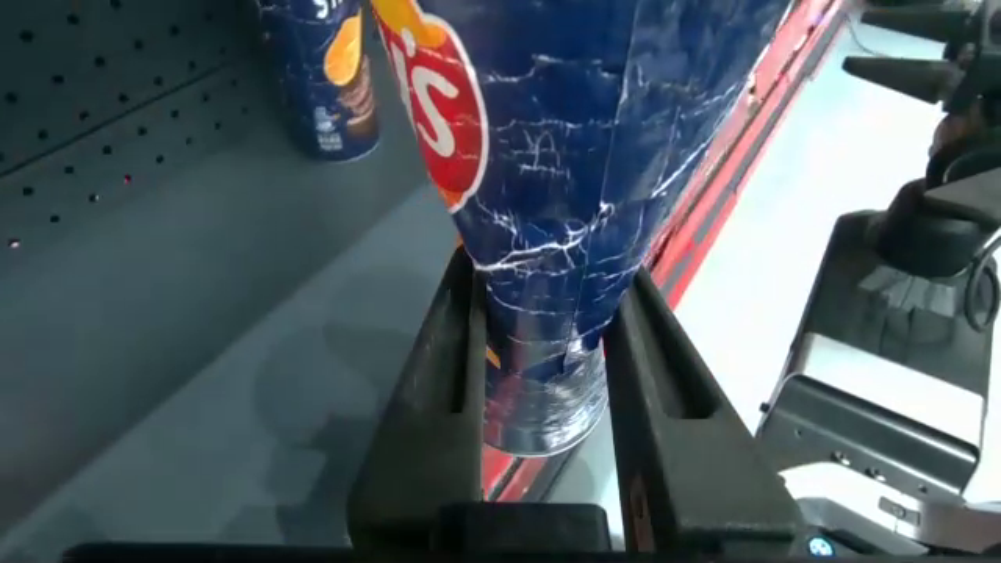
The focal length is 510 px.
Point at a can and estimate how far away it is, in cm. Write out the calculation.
Position in the image: (315, 28)
Edges: (280, 83), (370, 72)
Apparent span = sqrt((370 - 280)^2 + (83 - 72)^2) = 91 px
Real span: about 5.9 cm
Distance from the camera = focal length * real span / apparent span = 510 * 5.9 / 91 = 33.1 cm
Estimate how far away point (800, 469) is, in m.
0.43
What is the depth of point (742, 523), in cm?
6.5
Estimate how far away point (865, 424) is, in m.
0.43
